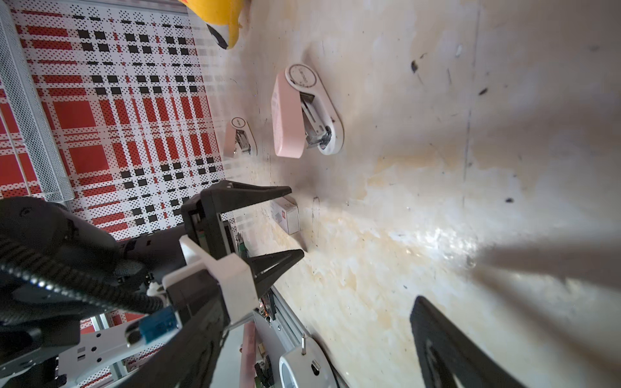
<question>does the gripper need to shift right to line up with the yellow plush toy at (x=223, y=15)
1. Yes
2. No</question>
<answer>2</answer>
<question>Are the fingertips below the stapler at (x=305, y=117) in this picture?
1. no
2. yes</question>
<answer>2</answer>
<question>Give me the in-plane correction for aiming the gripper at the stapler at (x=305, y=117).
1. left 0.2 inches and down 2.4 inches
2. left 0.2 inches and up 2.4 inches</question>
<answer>2</answer>
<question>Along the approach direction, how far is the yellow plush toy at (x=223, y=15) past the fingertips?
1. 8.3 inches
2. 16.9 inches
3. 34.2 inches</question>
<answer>1</answer>
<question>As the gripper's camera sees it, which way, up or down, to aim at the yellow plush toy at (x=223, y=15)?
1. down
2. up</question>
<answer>2</answer>
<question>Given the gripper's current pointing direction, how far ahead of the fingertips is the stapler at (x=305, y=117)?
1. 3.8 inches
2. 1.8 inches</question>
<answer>1</answer>
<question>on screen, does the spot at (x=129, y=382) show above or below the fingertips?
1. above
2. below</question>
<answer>2</answer>
